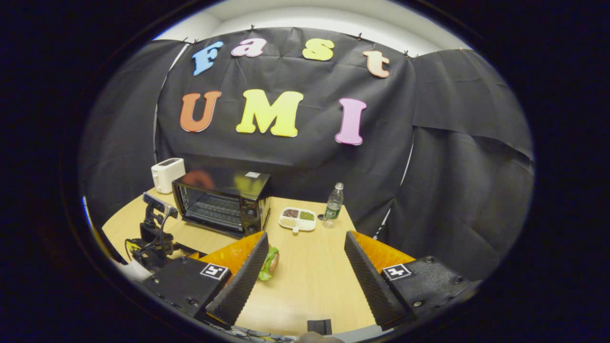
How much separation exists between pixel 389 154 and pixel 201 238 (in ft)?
3.592

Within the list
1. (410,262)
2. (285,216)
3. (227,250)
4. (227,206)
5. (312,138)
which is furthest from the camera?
(312,138)

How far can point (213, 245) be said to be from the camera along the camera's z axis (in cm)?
42.7

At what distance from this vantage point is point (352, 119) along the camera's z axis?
767mm

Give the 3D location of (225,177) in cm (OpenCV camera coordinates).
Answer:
(-32.4, 1.2, 55.1)

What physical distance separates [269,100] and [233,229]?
0.749 meters

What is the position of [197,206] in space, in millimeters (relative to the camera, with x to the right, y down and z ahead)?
(-479, 156, 531)

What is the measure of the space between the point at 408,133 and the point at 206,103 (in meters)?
1.275

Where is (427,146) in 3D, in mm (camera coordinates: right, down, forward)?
(702, -183, 648)

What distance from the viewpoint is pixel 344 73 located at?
2.257 ft

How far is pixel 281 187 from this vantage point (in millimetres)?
872

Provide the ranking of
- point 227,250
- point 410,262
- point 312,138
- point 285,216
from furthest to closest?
point 312,138 > point 285,216 > point 227,250 > point 410,262

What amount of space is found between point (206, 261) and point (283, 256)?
453mm

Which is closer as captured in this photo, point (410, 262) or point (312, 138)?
point (410, 262)

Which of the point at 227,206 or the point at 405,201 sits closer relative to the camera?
the point at 227,206

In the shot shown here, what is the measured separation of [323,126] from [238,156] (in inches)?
20.04

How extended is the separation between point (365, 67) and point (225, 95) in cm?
88.7

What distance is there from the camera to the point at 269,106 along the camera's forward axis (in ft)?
2.434

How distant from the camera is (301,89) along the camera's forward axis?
0.727 meters

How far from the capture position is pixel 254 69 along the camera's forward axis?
0.649m

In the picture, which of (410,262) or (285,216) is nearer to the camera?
(410,262)

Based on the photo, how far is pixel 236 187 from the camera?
0.486 metres

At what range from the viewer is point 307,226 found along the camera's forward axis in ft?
2.097
